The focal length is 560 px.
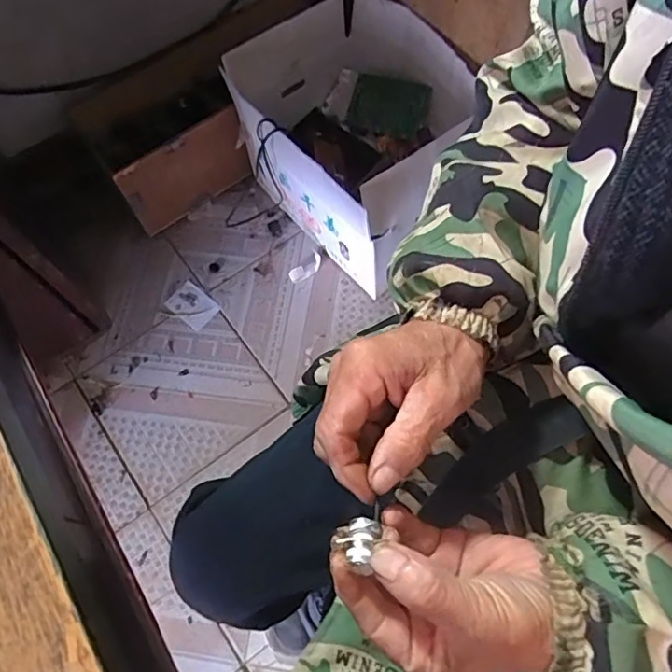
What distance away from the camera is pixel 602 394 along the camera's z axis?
0.218 meters

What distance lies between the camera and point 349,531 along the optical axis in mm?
297

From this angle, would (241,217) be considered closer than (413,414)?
No

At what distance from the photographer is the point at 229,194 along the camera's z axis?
4.408 feet

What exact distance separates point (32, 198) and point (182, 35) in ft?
1.562

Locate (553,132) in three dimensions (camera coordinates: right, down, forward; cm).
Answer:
(14.6, -13.7, 38.0)

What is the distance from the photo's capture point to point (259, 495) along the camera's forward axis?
20.56 inches

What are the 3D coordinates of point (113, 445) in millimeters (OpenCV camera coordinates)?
(-428, 211, 1085)

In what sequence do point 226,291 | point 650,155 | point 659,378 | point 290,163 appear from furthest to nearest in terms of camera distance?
point 226,291
point 290,163
point 659,378
point 650,155

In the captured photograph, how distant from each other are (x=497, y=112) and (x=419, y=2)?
746 mm

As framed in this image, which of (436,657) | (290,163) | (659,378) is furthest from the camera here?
(290,163)

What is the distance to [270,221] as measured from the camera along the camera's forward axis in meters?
1.267

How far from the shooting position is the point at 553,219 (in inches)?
12.32

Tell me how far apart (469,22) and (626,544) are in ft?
2.959

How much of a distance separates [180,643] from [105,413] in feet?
1.454

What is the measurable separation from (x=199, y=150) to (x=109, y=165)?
25.8 cm

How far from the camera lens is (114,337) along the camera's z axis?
1.172 metres

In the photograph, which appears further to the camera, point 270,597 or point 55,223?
point 55,223

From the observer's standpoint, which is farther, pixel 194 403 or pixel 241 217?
pixel 241 217

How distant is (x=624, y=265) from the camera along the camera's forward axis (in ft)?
0.709

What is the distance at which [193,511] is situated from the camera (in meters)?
0.555

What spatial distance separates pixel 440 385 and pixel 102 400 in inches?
38.06

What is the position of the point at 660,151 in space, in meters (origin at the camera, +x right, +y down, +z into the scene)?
(0.117, -0.066, 0.203)
